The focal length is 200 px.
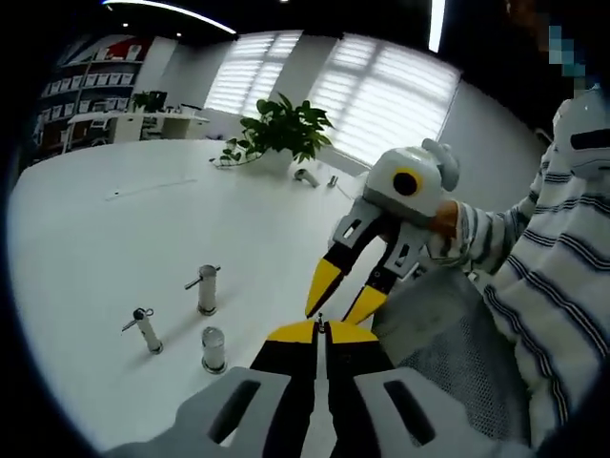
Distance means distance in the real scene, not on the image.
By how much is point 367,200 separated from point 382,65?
2742mm

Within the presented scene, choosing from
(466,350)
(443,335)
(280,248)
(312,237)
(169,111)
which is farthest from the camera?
(169,111)

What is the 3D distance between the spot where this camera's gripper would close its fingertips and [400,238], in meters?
0.11

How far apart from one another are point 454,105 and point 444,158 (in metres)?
2.57

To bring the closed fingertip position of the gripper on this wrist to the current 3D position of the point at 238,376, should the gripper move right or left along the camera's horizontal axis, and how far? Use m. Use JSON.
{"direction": "left", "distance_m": 0.031}

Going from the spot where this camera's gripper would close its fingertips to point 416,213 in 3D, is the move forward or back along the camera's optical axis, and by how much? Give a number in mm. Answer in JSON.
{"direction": "forward", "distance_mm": 57}

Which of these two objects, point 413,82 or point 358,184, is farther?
point 413,82

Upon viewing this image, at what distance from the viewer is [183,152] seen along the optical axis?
690mm

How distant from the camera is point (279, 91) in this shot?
236.6cm

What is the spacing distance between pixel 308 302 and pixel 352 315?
0.04 m

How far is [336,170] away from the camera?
177.5 cm

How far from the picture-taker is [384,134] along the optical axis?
2102mm

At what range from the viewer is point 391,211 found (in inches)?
7.59

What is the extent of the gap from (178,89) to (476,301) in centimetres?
591.5

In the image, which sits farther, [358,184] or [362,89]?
[362,89]

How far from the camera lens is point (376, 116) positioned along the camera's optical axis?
2.07 m

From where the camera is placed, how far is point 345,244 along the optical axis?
0.585 feet

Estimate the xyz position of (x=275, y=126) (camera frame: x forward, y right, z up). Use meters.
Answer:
(0.732, -0.169, 0.436)

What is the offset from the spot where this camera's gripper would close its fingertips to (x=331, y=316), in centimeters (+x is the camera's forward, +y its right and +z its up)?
(17.7, 1.8, -6.9)

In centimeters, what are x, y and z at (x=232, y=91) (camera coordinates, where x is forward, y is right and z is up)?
(270.7, -152.0, 253.2)

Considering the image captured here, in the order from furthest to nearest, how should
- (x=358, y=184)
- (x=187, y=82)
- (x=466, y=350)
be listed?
(x=187, y=82), (x=358, y=184), (x=466, y=350)

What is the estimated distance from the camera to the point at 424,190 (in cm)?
15.2

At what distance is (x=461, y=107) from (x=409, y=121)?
0.76 meters

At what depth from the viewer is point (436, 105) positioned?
5.739 ft

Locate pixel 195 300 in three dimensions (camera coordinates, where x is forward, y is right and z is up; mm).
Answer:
(216, -157, -86)

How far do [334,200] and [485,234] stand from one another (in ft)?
2.20

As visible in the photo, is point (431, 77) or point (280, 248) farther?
point (431, 77)
